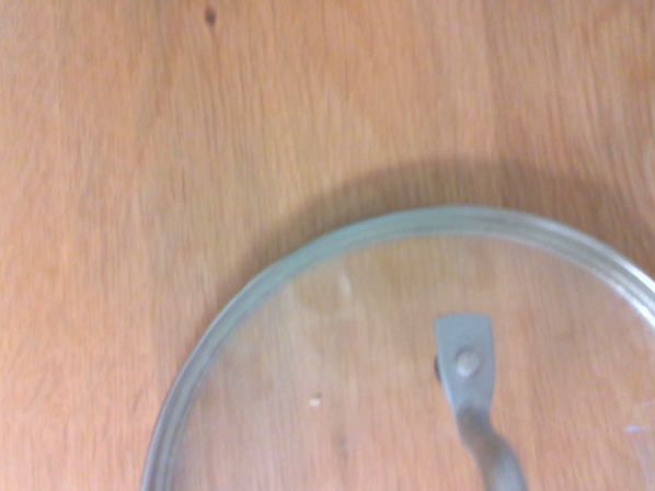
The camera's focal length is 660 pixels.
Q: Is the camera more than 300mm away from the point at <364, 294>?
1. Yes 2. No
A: 2. No
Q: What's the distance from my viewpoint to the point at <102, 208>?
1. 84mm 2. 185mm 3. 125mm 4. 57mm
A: 2. 185mm
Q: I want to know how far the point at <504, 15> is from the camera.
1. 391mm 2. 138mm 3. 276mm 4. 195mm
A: 4. 195mm
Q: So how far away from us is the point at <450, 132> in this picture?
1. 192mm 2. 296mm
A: 1. 192mm
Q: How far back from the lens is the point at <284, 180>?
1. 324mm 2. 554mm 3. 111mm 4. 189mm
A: 4. 189mm
